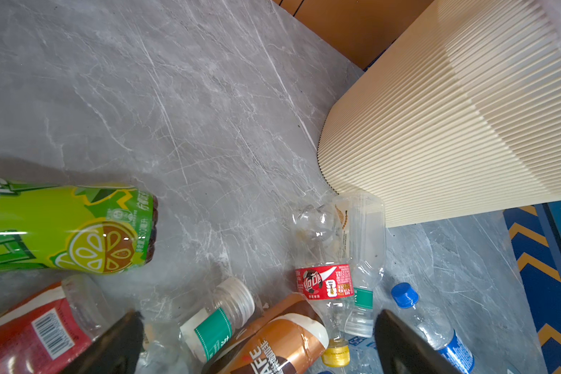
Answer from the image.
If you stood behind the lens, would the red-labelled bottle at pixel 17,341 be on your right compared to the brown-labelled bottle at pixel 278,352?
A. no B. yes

A.

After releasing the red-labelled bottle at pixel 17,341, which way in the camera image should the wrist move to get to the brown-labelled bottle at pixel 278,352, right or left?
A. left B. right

B.

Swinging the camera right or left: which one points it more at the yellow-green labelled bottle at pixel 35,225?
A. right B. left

B.

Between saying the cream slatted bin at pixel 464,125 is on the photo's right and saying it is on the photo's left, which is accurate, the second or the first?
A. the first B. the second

A.

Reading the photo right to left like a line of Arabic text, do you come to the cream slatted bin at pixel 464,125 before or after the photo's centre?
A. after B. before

B.

